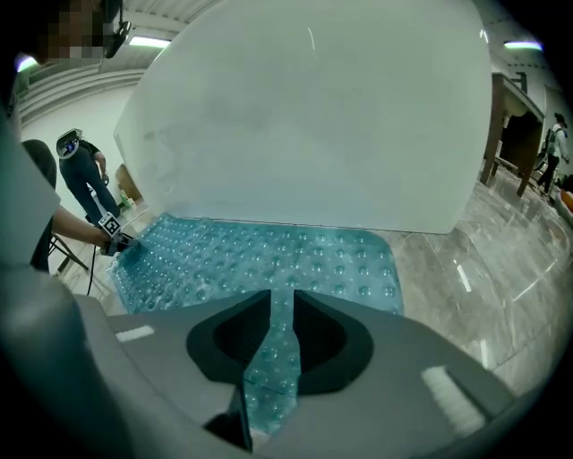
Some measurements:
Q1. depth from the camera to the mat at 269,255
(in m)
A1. About 0.328 m.

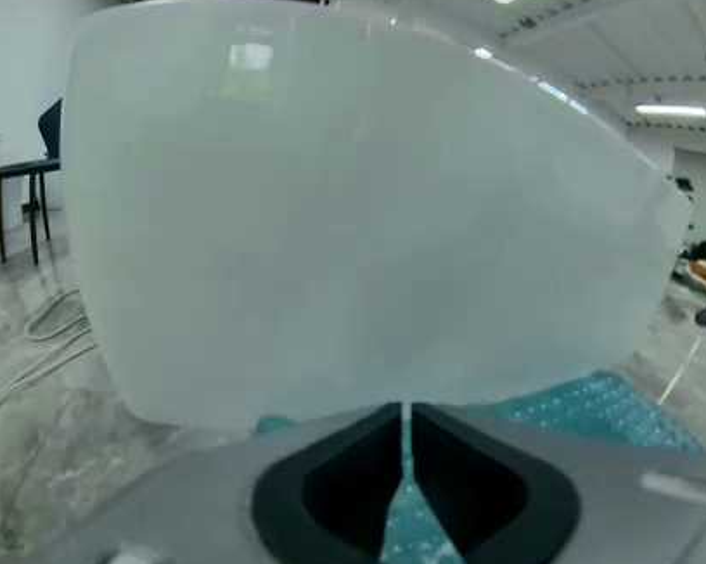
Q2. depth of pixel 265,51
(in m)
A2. About 0.245 m.

